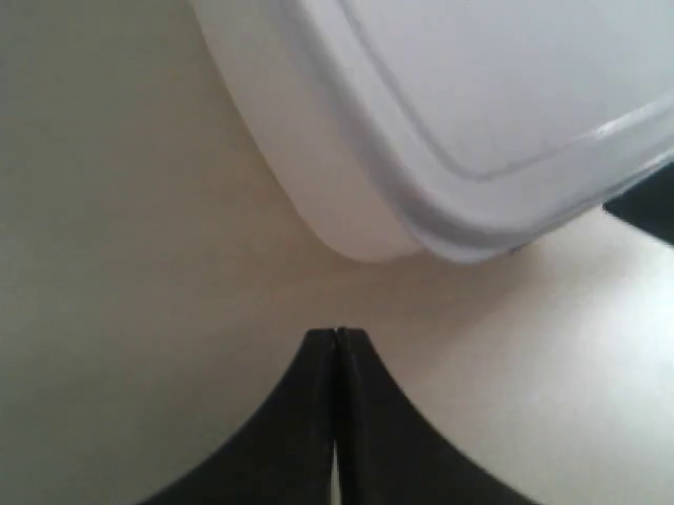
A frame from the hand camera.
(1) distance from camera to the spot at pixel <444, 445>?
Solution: ~73mm.
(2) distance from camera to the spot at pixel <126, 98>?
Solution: ~154mm.
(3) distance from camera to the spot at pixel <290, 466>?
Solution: ~66mm.
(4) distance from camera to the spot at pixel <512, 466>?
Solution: ~176mm.
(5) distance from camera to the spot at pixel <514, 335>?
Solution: ~190mm.
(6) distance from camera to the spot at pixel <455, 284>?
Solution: ~185mm.
